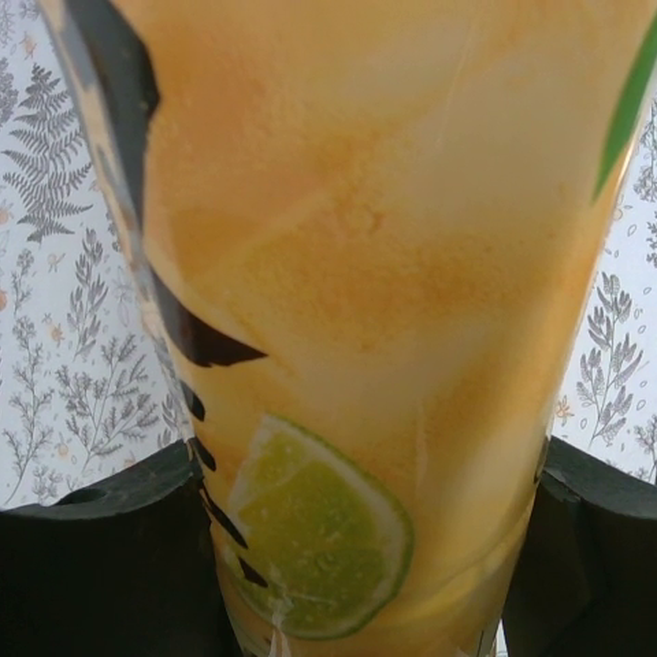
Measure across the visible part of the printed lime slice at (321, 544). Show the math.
Real size ≈ 2.7 cm
Opposite edges: (230, 499), (400, 584)
Size in pixels = √((400 − 230)² + (584 − 499)²) = 190 px
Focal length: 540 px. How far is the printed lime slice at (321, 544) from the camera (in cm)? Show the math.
Depth = focal length × real size ÷ size in pixels = 540 × 2.7 ÷ 190 = 7.7 cm
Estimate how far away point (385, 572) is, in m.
0.075
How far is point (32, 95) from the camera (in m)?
0.467
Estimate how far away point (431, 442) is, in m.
0.066
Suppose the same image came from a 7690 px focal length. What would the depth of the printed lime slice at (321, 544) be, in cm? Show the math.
Depth = focal length × real size ÷ size in pixels = 7690 × 2.7 ÷ 190 = 109.3 cm
